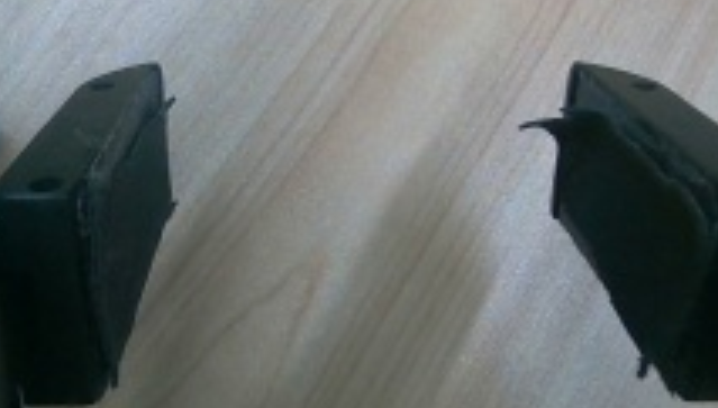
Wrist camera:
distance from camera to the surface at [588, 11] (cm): 13.6
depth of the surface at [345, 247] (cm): 12.1
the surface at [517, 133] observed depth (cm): 12.9
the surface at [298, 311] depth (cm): 11.8
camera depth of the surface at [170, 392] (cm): 11.3
